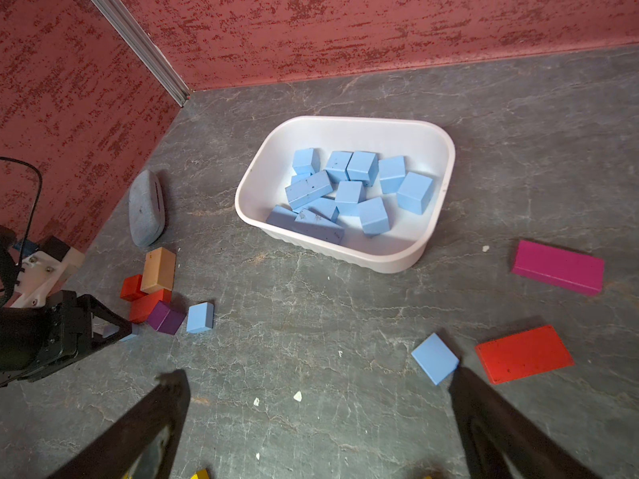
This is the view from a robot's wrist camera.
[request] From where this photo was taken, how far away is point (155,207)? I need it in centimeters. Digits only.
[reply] 45.6
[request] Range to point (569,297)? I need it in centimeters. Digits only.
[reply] 24.1
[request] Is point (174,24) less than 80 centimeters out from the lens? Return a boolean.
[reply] True
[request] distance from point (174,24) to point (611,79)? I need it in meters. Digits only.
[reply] 0.724
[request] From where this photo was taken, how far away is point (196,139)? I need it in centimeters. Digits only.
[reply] 56.2
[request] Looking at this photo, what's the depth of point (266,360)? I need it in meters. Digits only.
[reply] 0.306
